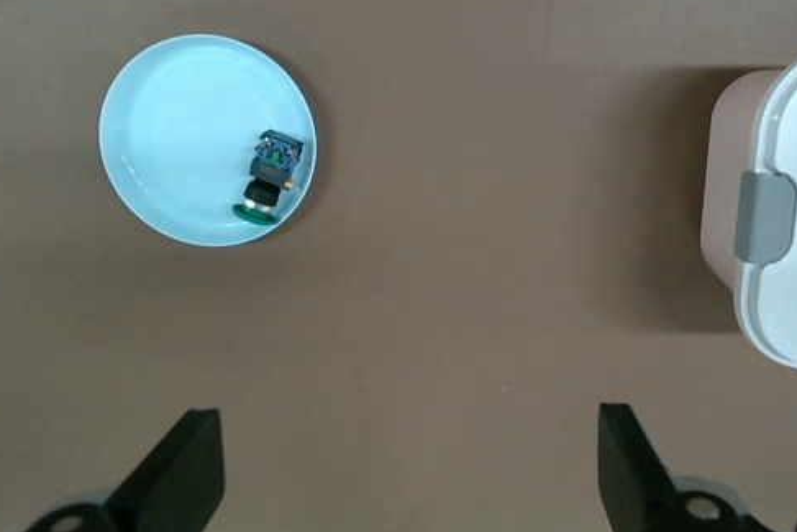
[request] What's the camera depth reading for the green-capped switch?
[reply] Approx. 54.1cm
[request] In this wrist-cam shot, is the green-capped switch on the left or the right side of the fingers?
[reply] Left
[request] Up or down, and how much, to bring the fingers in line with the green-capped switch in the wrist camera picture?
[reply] Up: 2.9cm
